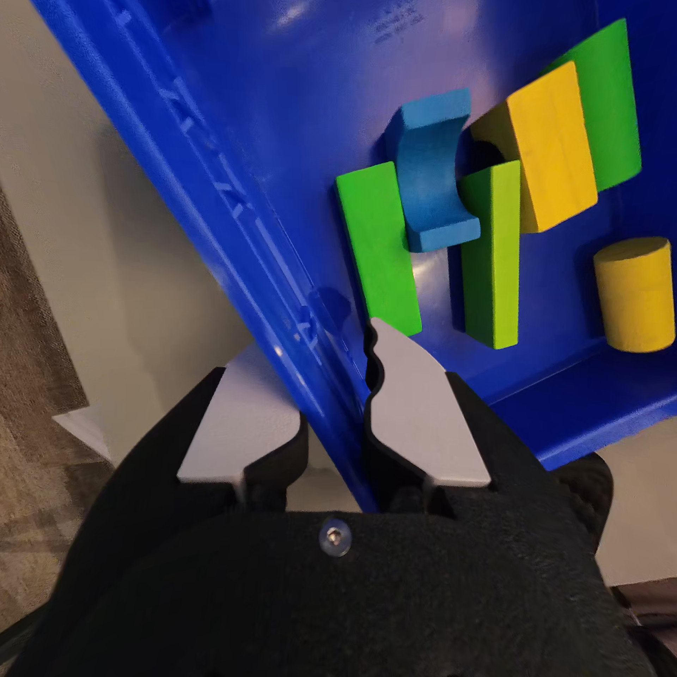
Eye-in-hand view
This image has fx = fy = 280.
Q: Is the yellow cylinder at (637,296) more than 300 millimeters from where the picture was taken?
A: no
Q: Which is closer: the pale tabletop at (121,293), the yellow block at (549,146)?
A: the yellow block
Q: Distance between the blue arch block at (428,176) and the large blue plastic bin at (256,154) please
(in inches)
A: 3.2 inches
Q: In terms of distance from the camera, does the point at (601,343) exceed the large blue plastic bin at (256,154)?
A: yes
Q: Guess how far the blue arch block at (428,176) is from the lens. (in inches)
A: 5.3 inches
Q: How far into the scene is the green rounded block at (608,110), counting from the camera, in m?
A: 0.123 meters
